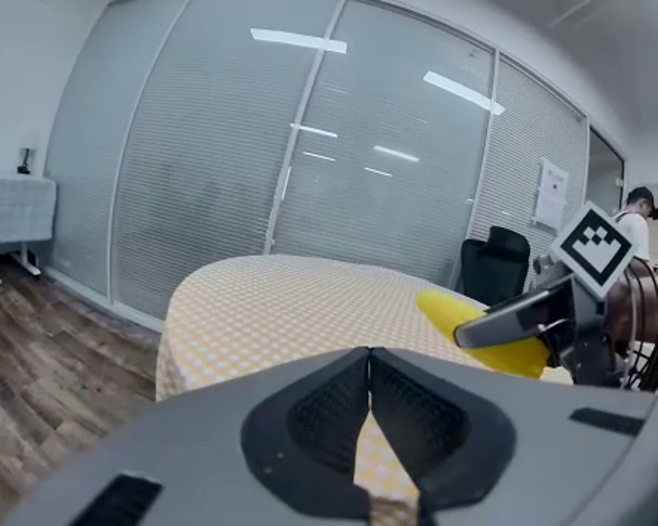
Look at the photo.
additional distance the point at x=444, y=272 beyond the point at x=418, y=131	0.168 m
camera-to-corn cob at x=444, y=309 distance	0.216 m
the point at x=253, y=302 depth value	0.463 m
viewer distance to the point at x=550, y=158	1.034 m
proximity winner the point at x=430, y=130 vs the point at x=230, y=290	The point at x=230, y=290
